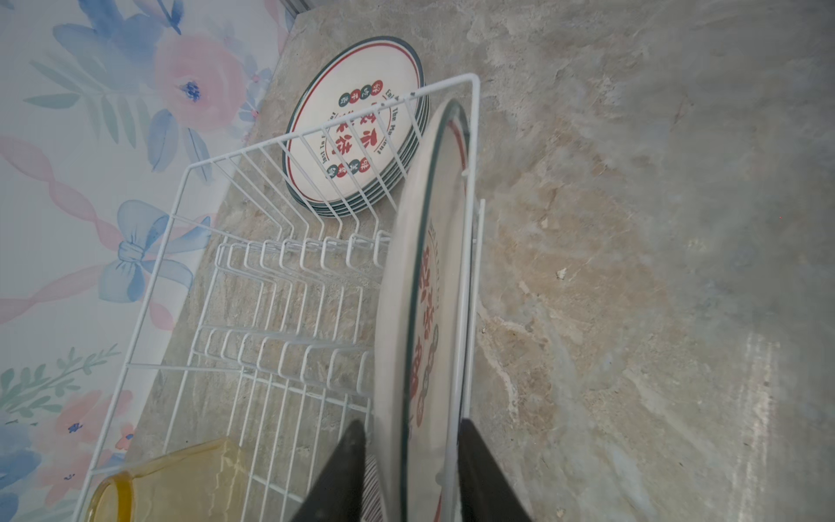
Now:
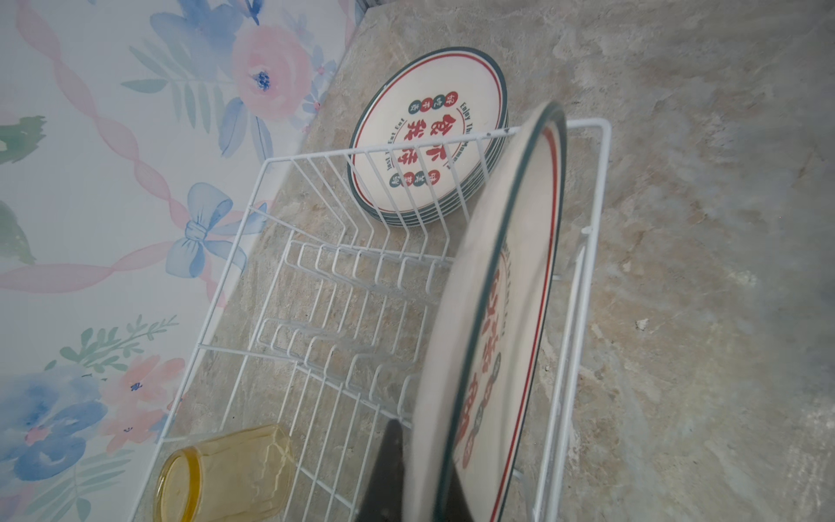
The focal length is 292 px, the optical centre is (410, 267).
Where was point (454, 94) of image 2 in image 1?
[379, 83]
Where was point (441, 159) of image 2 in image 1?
[372, 146]
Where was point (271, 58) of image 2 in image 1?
[198, 68]
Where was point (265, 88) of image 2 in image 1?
[195, 98]
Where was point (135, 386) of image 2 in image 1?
[73, 428]
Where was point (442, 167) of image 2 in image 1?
[374, 153]
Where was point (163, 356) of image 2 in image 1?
[105, 390]
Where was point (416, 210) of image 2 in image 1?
[352, 196]
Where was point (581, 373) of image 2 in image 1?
[513, 330]
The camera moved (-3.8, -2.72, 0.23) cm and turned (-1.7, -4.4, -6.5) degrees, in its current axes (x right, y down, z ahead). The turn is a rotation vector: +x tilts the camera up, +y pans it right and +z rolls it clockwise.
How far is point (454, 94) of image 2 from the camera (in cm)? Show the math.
Same point in image 1: (379, 83)
Lens distortion: small, but non-square pixels can throw off triangulation
Depth ~ 33.7 cm
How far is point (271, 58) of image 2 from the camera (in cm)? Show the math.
Same point in image 1: (198, 68)
Lens distortion: small, but non-square pixels can throw off triangulation
Depth ~ 48.0 cm
